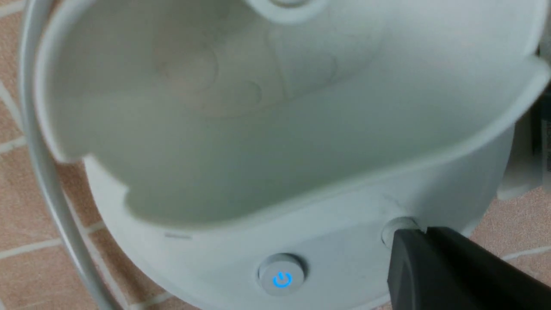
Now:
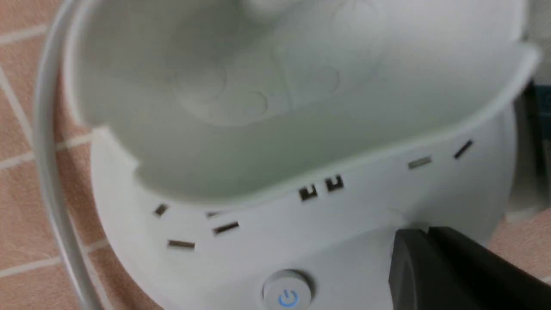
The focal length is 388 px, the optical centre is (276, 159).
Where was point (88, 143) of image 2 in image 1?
hidden
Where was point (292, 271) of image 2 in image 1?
[286, 255]
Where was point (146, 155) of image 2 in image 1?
[135, 178]
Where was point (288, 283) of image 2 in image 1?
[282, 267]
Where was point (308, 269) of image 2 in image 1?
[302, 254]
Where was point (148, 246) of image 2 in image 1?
[146, 235]
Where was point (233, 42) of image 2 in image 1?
[225, 28]
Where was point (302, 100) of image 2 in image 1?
[298, 89]
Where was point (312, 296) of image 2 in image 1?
[305, 277]
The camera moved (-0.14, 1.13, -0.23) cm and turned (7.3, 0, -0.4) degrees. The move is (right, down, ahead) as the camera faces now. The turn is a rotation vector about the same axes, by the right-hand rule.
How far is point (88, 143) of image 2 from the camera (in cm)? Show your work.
Same point in image 1: hidden, so can't triangulate
Depth ≈ 13.9 cm
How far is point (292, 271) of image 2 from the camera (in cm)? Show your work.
Same point in image 1: (286, 255)
Lens distortion: small
With the camera's turn undone = (286, 255) rotated by (-7.3, 0, 0.4) degrees = (286, 310)
Parallax in y = 310 - 271 = 39 px
Pixels from centre = 310 - 159 = 151 px
Depth = (focal length · move down - pixels from centre · move ahead) / parallax = (388 · 1.13 - 151 · (-0.23)) / 39 = (438.44 - (-34.73)) / 39 = 473.17 / 39 = 12.1 cm
